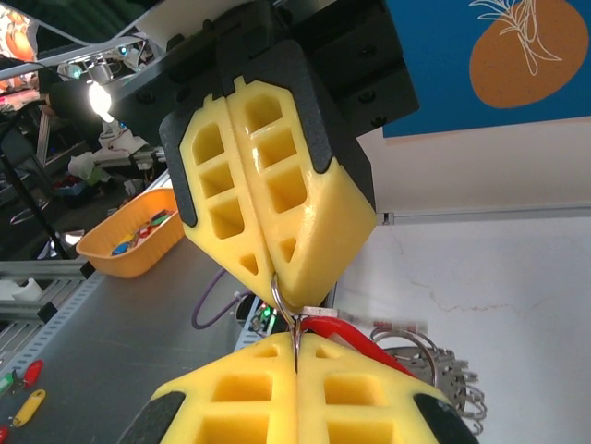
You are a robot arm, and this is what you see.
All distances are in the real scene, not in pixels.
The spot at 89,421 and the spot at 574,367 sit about 22.9 in from each other.
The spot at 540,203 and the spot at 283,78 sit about 30.3 in from each other.
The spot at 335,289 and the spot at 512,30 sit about 18.8 in from each other.
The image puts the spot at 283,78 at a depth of 3.8 in.
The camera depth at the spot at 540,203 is 27.5 in.
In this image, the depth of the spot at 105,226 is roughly 30.0 in.
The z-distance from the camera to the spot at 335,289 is 22.2 in.
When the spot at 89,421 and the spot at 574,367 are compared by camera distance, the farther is the spot at 89,421.
